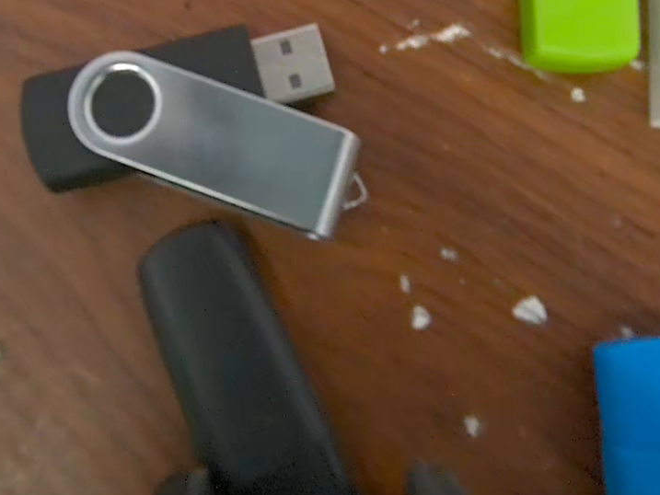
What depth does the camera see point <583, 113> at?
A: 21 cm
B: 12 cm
B
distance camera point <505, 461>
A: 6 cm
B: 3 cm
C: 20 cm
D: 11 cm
D
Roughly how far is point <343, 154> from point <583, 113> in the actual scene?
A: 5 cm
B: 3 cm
A
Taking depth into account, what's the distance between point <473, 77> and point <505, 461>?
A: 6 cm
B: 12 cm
A
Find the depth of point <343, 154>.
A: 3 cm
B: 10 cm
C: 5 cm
B
